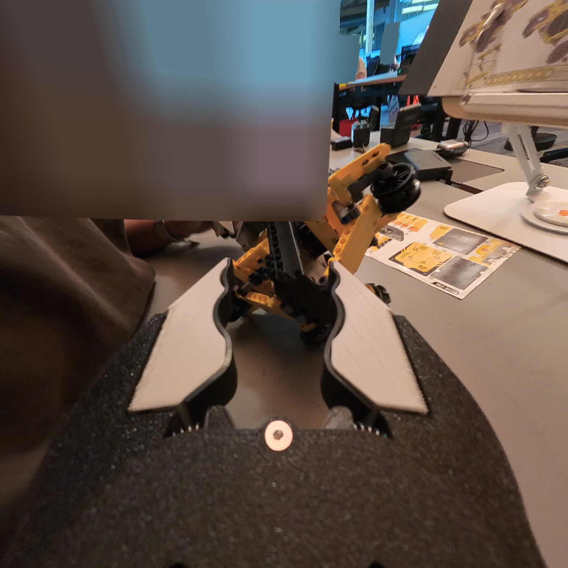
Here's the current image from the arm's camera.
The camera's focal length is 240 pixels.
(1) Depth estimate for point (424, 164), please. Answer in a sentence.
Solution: It's 467 mm away.
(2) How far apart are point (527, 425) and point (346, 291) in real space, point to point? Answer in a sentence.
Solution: I get 162 mm.
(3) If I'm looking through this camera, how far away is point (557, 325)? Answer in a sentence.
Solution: It's 199 mm away.
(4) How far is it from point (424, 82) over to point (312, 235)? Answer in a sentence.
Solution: They're about 350 mm apart.
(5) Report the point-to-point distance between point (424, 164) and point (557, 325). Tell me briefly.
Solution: Around 382 mm, point to point.
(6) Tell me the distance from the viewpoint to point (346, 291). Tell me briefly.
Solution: Somewhere near 105 mm.
